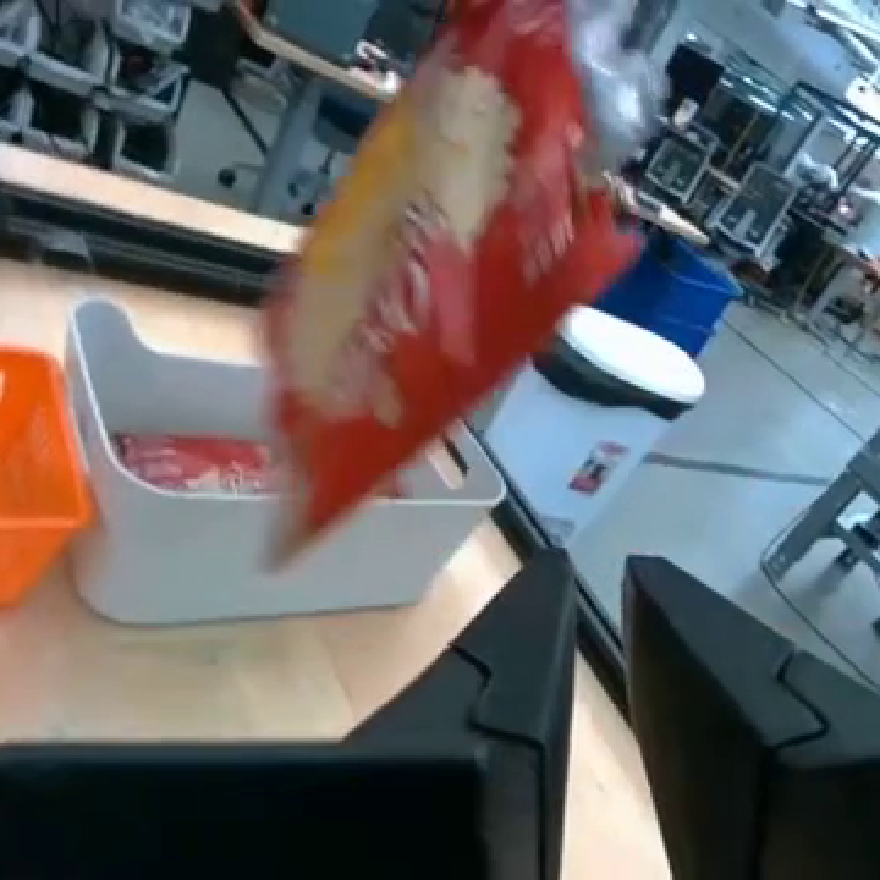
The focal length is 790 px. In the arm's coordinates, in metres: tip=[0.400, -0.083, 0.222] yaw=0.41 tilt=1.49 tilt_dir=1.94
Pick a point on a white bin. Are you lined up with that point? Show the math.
White bin: at (174, 551)
Where the gripper would land if lowered straight down: below the image
Offset right in the image ≈ -0.083 m
Offset up in the image ≈ 0.167 m
Image right, in the arm's axes = (cos(yaw), sin(yaw)) = (cos(0.41), sin(0.41)) = (0.917, 0.399)
Image up, in the arm's axes = (-sin(yaw), cos(yaw)) = (-0.399, 0.917)
Move = offset right · image right + offset up · image up = -0.083 · (0.917, 0.399) + 0.167 · (-0.399, 0.917) = (-0.143, 0.120) m
New position = tip + move = (0.400, -0.083) + (-0.143, 0.120) = (0.257, 0.037) m
Length of the move = √((-0.143)² + 0.120²) = 0.187 m
Lined up (within 0.02 m)? 0.187 ≥ 0.02, so no
